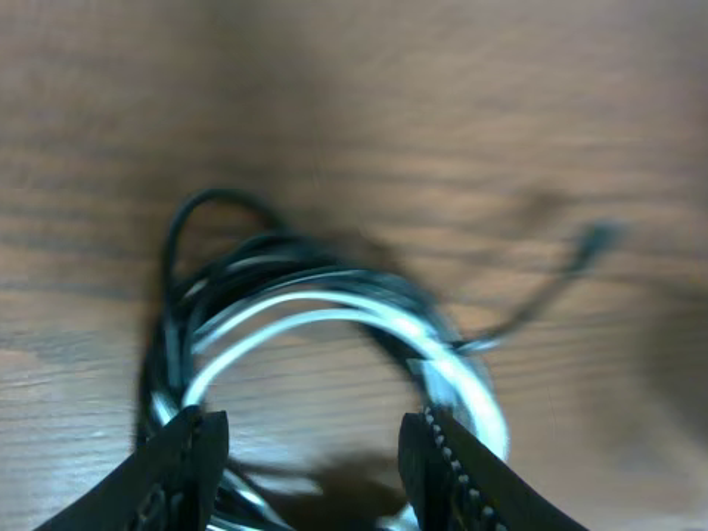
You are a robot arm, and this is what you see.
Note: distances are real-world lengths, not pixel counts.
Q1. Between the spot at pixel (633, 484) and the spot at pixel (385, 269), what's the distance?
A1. distance from the spot at pixel (633, 484) to the spot at pixel (385, 269) is roughly 5.9 inches

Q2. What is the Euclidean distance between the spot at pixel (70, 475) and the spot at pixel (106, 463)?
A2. The spot at pixel (106, 463) lies at a distance from the spot at pixel (70, 475) of about 0.5 inches.

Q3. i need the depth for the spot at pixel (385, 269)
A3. Along the camera's viewing axis, the spot at pixel (385, 269) is 7.3 inches out.

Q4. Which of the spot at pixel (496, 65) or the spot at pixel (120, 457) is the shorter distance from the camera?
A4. Between the spot at pixel (496, 65) and the spot at pixel (120, 457), the one closer to the camera is the spot at pixel (120, 457).

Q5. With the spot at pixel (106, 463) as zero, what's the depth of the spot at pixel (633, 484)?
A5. Seen from the camera, the spot at pixel (633, 484) lies further off than the spot at pixel (106, 463) by about 2.7 inches.

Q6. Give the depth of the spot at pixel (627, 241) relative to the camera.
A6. From the viewpoint of this photo, the spot at pixel (627, 241) is 8.9 inches away.

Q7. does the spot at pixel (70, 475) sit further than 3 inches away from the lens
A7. yes

